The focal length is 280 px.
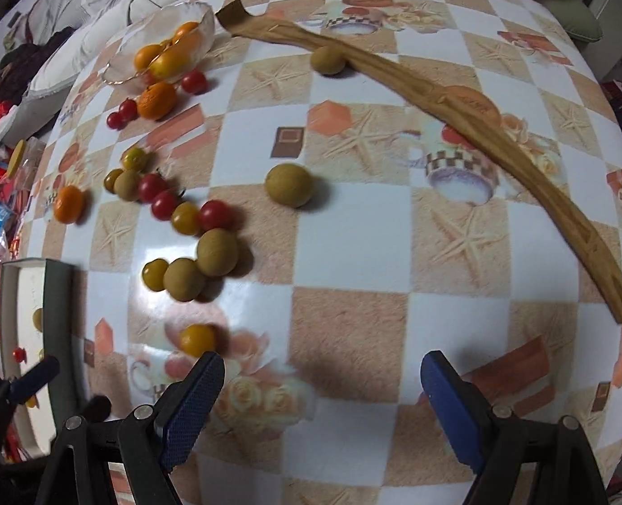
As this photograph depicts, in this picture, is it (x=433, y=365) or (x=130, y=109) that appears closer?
(x=433, y=365)

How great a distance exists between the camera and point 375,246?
0.154m

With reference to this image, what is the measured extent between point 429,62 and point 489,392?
0.804 ft

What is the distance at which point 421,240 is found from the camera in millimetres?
150

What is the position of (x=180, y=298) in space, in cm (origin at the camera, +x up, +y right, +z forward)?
(-2.6, -7.8, 15.1)

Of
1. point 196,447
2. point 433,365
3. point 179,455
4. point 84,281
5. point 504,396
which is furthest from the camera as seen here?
point 84,281

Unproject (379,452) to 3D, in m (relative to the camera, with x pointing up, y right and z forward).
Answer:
(-0.119, 0.041, 0.131)

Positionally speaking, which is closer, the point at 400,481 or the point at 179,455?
the point at 179,455

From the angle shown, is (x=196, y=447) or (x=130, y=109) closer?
(x=196, y=447)

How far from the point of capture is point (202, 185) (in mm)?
183

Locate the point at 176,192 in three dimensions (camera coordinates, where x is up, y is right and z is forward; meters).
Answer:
(0.047, -0.100, 0.186)

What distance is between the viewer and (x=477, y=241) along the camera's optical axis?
0.473ft

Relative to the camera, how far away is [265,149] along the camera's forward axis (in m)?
0.178

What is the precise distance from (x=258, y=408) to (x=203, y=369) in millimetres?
76

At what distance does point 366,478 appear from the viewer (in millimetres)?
129

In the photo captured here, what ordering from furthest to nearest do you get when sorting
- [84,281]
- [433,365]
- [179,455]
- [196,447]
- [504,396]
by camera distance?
1. [84,281]
2. [196,447]
3. [504,396]
4. [433,365]
5. [179,455]

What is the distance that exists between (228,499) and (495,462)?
198 mm

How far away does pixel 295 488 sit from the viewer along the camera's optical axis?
13.4 cm

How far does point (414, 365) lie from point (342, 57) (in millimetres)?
212

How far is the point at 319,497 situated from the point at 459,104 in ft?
0.935

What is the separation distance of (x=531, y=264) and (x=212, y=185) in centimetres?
21.9

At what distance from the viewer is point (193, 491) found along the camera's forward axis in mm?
144

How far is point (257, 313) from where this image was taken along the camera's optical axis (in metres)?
0.160
